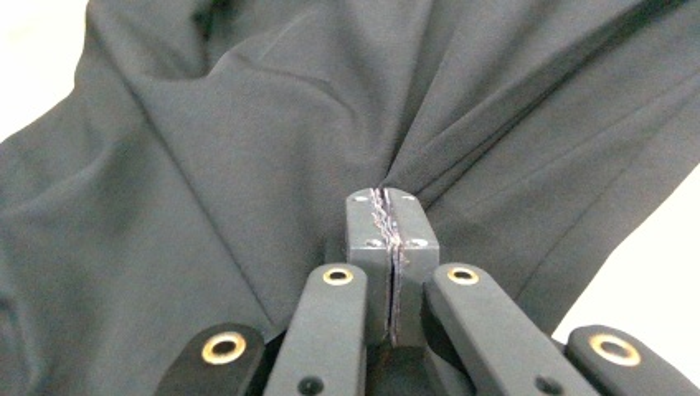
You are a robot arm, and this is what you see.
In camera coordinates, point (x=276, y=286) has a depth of 13.3 cm.
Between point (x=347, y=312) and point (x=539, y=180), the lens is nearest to point (x=347, y=312).
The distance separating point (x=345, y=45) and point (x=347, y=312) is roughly 14.8 cm.
